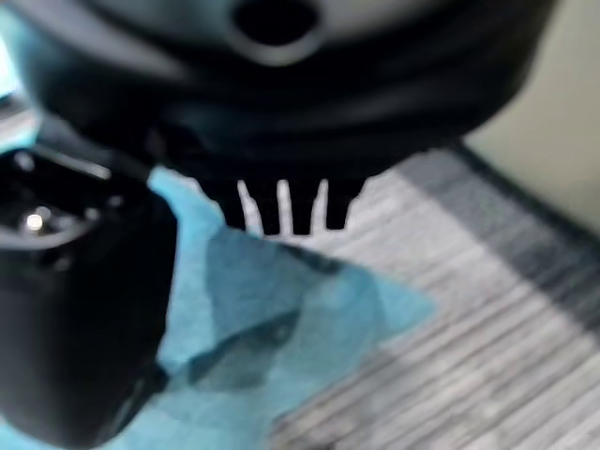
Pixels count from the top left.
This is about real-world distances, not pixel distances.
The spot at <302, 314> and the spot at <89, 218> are 6 inches apart.
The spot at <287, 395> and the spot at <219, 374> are 2 inches apart.
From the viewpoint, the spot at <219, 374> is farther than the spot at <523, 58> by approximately 4 inches.
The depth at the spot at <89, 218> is 3 inches.
